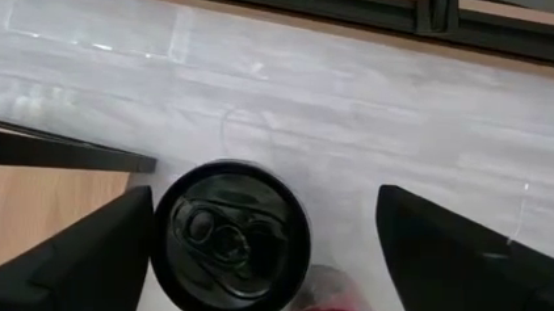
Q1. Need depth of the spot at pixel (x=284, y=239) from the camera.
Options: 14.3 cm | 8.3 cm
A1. 14.3 cm

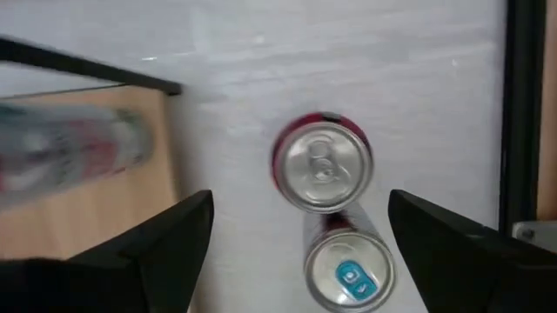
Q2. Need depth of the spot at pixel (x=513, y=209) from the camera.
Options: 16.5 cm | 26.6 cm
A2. 26.6 cm

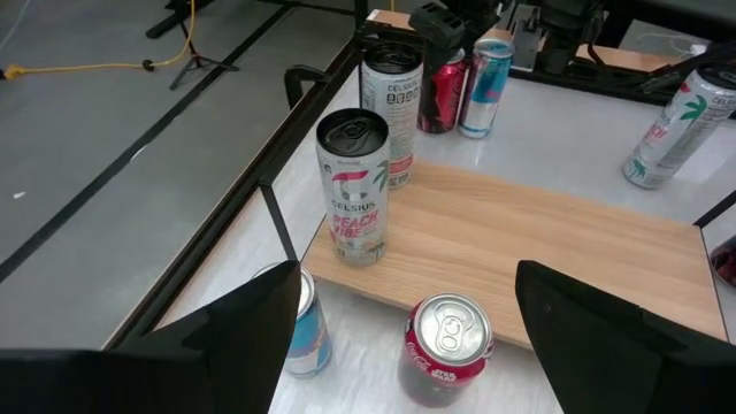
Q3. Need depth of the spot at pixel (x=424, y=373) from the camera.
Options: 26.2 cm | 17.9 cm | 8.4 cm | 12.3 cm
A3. 26.2 cm

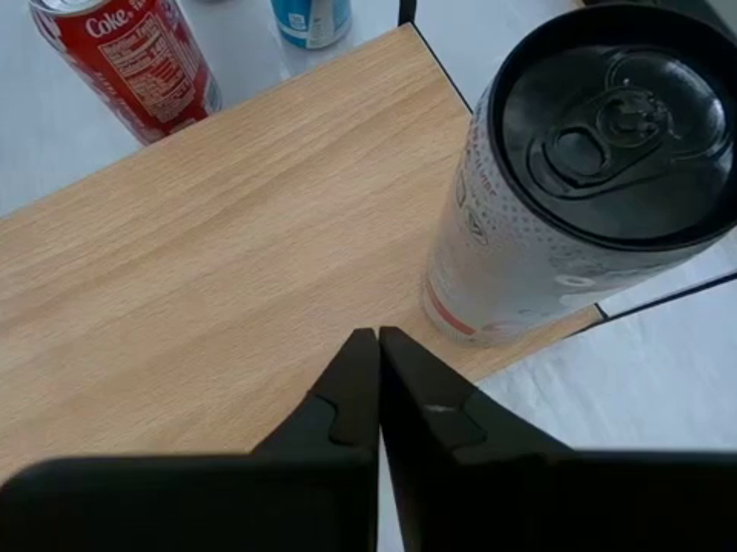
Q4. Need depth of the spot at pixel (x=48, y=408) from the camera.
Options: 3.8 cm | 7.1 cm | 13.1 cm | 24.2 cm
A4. 24.2 cm

